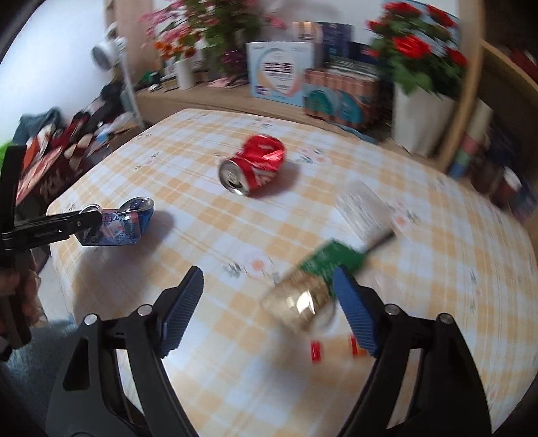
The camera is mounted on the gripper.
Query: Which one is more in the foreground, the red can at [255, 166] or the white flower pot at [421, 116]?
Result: the red can
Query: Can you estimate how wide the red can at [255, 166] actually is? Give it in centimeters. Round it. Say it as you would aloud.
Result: eleven centimetres
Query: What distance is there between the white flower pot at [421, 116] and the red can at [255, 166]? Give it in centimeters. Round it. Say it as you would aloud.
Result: forty-three centimetres
